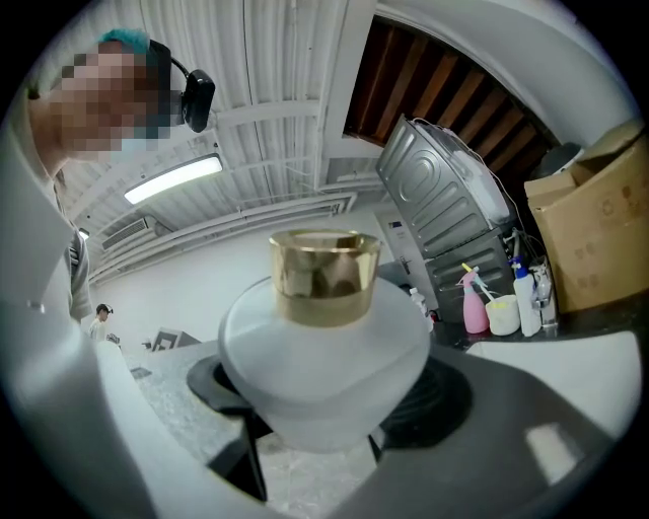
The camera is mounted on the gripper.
1. Find the depth of the spot at x=230, y=179. In m, please. Digits only.
1.75
2. Checking: how far is the spot at x=418, y=255 from my camera right now? In m, please. Digits only.
2.71
3. What's the depth to the spot at x=219, y=221? In m, please. Digits only.
1.93
